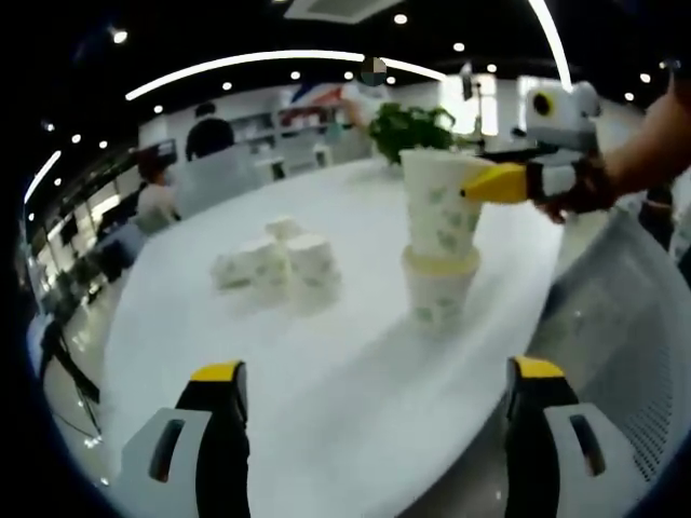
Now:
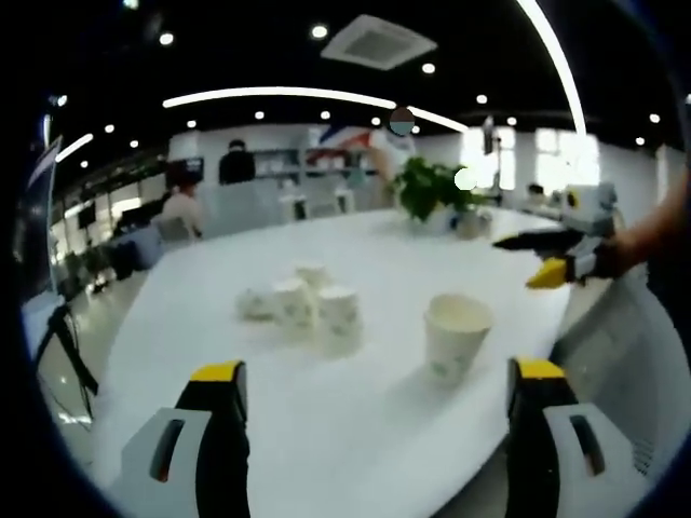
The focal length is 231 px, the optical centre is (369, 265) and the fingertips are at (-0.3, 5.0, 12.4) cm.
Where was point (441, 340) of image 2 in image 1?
[425, 285]
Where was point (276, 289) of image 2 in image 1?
[247, 250]
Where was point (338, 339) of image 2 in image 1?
[313, 292]
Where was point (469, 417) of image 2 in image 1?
[461, 370]
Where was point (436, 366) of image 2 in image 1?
[421, 312]
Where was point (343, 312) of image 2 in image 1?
[316, 262]
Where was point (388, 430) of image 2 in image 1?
[373, 388]
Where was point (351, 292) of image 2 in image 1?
[322, 240]
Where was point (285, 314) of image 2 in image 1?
[258, 274]
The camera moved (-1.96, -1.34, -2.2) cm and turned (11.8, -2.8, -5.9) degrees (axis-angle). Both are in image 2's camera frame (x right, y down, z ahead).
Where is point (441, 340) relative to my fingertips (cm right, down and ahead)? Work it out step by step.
Match in image 1: (425, 285)
Lens distortion: too large to triangulate
Depth by eye ≈ 20.2 cm
Right of the camera ≈ 6.7 cm
Down from the camera ≈ 7.1 cm
Offset = (right, down, depth) − fingertips = (6.7, 7.1, 20.2) − (-0.3, 5.0, 12.4) = (7.0, 2.1, 7.8) cm
Would closing now pinch that exact spot? no
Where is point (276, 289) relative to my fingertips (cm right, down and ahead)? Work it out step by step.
Match in image 1: (247, 250)
Lens distortion: too large to triangulate
Depth by eye ≈ 28.6 cm
Right of the camera ≈ -12.2 cm
Down from the camera ≈ 3.2 cm
Offset = (right, down, depth) − fingertips = (-12.2, 3.2, 28.6) − (-0.3, 5.0, 12.4) = (-11.9, -1.8, 16.2) cm
Would closing now pinch that exact spot? no
